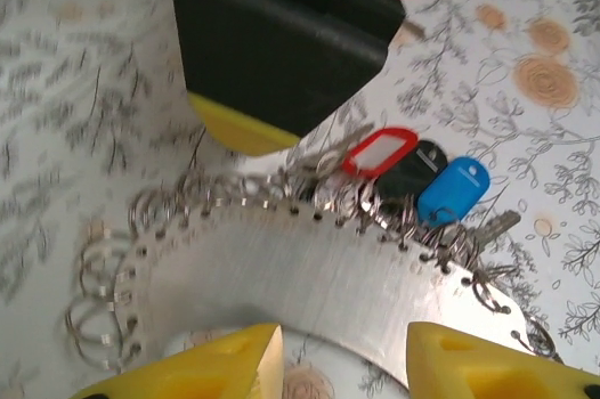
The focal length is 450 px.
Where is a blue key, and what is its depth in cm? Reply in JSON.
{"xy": [461, 185], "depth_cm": 20.4}
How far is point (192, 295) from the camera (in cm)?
17.7
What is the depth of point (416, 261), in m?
0.190
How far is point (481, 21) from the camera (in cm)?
27.9
